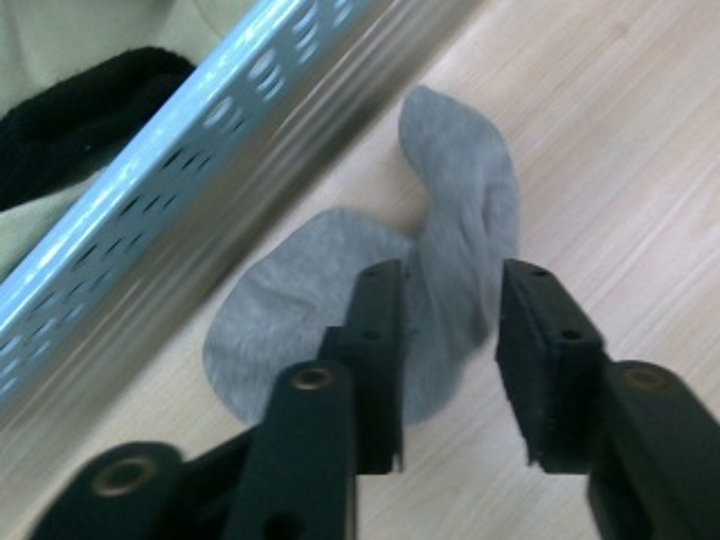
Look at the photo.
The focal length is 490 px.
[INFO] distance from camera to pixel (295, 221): 175 millimeters
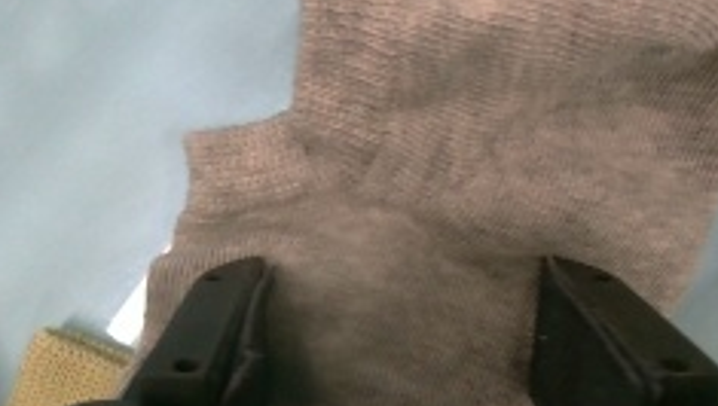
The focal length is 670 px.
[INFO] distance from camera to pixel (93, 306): 110 millimeters
